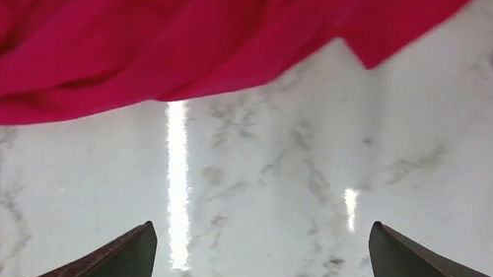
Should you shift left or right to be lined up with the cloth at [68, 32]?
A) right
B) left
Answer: B
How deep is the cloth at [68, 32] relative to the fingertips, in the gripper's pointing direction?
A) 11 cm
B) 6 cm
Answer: A
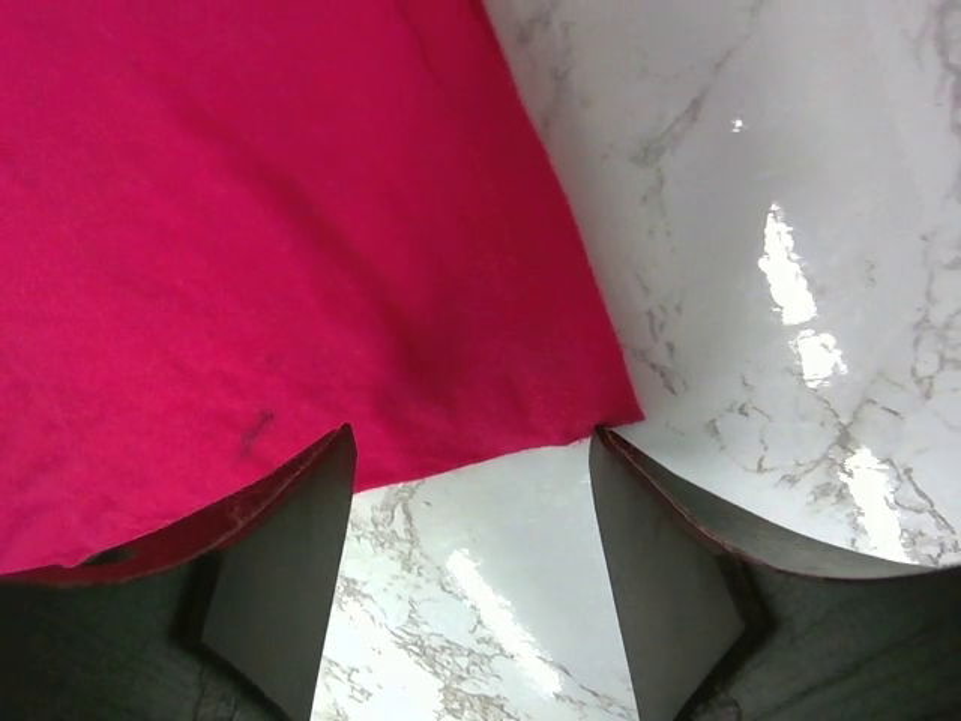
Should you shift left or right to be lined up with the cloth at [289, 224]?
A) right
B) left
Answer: B
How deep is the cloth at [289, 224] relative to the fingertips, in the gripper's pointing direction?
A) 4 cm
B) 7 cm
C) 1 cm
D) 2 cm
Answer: A
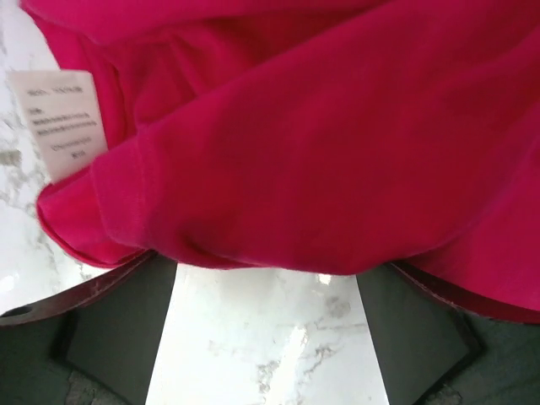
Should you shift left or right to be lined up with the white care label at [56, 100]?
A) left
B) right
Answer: A
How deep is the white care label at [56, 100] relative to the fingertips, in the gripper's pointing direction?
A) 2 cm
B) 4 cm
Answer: B
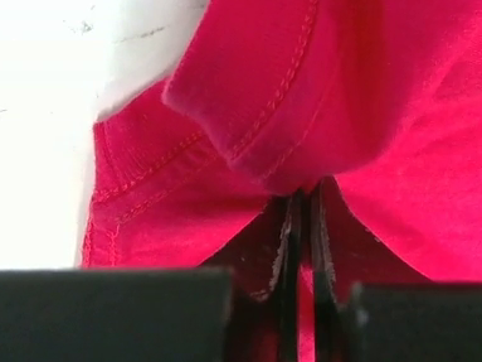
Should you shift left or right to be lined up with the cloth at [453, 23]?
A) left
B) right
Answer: B
